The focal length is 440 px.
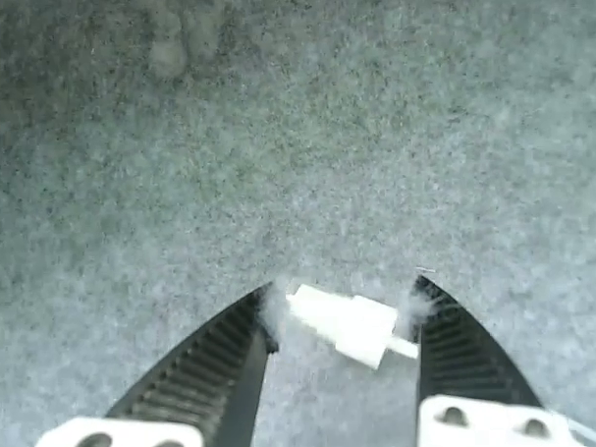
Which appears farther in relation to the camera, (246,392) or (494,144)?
(494,144)

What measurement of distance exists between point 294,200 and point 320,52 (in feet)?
0.187

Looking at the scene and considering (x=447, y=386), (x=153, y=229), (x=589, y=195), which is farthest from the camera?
(x=153, y=229)

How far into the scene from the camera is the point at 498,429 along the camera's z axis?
71mm

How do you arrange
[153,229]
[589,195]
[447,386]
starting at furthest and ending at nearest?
[153,229] > [589,195] > [447,386]

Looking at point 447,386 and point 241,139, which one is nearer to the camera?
point 447,386

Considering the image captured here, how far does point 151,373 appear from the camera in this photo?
0.091 meters

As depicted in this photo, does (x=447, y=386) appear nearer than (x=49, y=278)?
Yes

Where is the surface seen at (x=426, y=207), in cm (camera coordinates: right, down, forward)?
(4.7, -0.6, 16.2)

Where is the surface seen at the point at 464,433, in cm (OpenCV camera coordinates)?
(2.7, 3.4, 7.1)

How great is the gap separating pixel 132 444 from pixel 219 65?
14.5 centimetres

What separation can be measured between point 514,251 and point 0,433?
0.231 m

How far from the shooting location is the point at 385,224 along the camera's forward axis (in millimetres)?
165

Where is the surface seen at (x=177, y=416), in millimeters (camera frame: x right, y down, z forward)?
(-22, 35, 80)

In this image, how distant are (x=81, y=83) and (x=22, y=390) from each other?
13.7 centimetres

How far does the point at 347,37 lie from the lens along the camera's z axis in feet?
0.547

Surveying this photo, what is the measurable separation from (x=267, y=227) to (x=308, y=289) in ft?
0.095

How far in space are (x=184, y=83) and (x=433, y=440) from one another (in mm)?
157

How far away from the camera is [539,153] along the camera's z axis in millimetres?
155

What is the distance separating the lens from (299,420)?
0.172m

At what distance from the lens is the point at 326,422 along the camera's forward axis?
17.0 centimetres

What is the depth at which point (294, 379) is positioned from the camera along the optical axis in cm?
17.3

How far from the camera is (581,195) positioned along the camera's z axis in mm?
152
